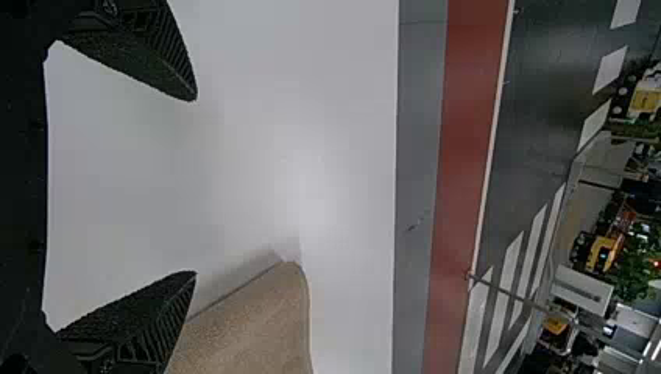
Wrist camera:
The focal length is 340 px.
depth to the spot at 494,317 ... 4792 mm
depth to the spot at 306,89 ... 334 mm
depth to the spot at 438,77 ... 2000 mm
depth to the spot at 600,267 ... 7566 mm
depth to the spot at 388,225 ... 510 mm
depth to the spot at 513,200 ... 3808 mm
